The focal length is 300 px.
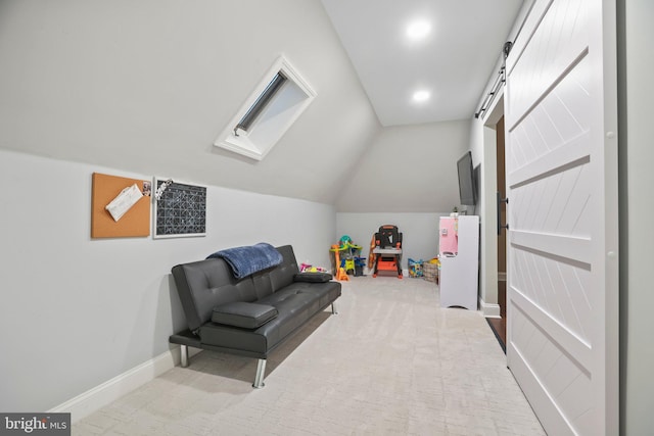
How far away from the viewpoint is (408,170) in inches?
231

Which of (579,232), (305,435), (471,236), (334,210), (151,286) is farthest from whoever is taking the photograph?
(334,210)

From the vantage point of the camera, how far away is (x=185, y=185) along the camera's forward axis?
2.59m

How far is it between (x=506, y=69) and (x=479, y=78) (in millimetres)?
1272

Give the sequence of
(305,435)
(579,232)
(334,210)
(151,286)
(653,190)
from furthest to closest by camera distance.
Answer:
(334,210), (151,286), (305,435), (579,232), (653,190)

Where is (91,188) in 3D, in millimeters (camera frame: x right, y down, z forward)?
(-1460, -184, 1860)

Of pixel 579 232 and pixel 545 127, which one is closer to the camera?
pixel 579 232

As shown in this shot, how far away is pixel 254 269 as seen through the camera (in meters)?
2.97

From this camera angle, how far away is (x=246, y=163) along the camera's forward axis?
3189 mm

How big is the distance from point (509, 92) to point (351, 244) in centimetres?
464

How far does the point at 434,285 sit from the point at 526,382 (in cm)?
366

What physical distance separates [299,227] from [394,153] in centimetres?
234

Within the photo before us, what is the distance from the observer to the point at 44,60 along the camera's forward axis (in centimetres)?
139

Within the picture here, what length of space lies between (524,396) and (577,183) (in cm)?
152

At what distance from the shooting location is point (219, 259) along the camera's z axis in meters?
2.74

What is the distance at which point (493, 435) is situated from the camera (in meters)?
1.66

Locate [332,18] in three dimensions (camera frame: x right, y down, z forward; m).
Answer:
(0.05, -1.74, 2.62)

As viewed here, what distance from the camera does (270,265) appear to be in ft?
10.6

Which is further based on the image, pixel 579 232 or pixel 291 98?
pixel 291 98

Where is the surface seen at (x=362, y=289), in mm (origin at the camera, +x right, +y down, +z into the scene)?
(619, 1255, 5266)

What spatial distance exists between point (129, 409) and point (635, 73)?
9.81 ft

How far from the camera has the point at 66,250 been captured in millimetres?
1730

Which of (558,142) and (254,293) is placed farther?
(254,293)
